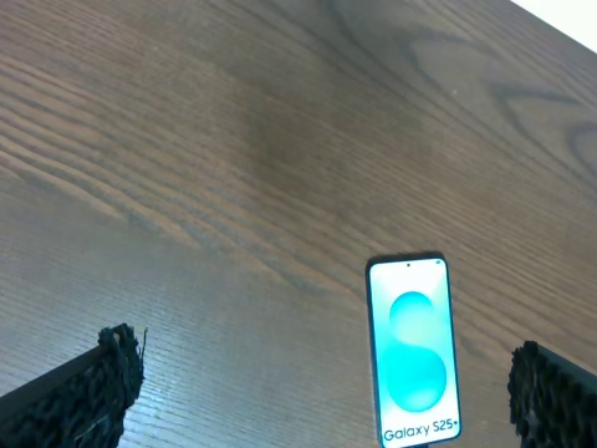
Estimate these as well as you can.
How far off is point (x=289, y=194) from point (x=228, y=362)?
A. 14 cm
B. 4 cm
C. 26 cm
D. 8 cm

A. 14 cm

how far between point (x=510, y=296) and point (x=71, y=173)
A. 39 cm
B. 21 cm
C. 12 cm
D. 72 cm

A. 39 cm

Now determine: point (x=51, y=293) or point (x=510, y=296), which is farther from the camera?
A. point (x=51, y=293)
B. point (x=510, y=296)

B. point (x=510, y=296)

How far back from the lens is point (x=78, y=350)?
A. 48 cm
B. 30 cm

B. 30 cm

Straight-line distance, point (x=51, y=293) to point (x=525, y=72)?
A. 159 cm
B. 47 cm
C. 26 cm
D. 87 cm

B. 47 cm

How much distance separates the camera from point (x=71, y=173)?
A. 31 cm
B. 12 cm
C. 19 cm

A. 31 cm

